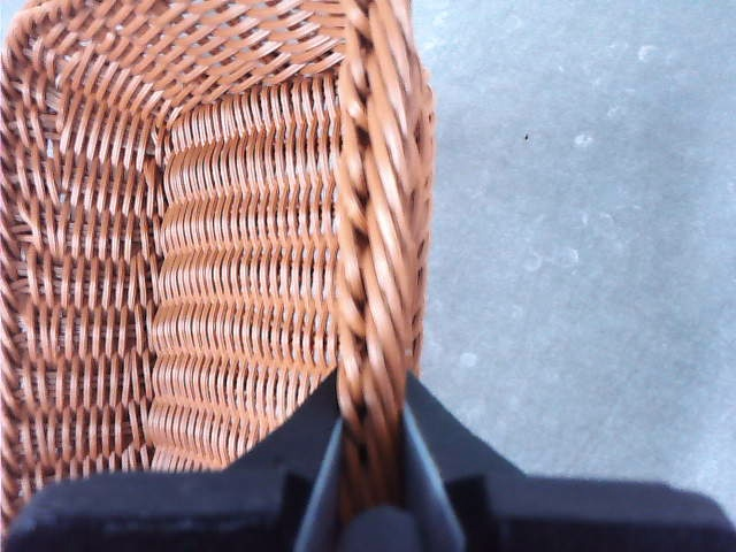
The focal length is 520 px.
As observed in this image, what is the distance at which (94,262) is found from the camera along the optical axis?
0.222 metres

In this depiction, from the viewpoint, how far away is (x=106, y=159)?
22.6 centimetres

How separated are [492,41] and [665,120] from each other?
0.150 m

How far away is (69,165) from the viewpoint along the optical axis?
0.699 ft

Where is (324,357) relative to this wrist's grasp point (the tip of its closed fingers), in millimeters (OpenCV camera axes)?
(-18, 3, 49)

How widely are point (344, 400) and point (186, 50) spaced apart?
0.544 feet

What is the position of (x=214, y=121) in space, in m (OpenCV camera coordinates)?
(-0.072, -0.068, 0.230)

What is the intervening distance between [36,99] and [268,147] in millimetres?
89

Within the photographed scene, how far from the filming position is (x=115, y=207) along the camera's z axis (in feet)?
0.751

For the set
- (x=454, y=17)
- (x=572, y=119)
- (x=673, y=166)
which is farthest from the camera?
(x=454, y=17)

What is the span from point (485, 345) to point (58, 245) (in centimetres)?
26.2

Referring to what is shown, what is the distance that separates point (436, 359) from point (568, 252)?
12.0cm

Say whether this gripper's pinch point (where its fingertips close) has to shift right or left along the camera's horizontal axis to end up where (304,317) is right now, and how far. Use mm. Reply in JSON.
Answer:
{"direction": "left", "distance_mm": 27}

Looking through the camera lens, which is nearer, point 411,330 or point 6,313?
point 411,330

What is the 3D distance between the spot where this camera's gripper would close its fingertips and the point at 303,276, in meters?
0.070

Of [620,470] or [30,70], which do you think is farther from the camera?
[620,470]

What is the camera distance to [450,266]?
385 mm

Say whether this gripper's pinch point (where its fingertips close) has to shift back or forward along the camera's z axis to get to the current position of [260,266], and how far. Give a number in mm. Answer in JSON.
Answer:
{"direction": "forward", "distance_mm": 72}

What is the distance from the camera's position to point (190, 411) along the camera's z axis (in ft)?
0.718

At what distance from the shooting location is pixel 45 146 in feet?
0.674

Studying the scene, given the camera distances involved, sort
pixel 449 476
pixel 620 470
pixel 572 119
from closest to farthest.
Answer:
pixel 449 476, pixel 620 470, pixel 572 119

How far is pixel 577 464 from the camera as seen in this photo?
0.327 m

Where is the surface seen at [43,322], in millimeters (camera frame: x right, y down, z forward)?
(-132, 19, 205)

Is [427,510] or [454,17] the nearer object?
[427,510]

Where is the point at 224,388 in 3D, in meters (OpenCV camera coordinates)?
(-0.061, 0.046, 0.208)

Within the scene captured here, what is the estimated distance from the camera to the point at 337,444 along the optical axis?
96mm

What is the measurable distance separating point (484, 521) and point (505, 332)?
30.6 cm
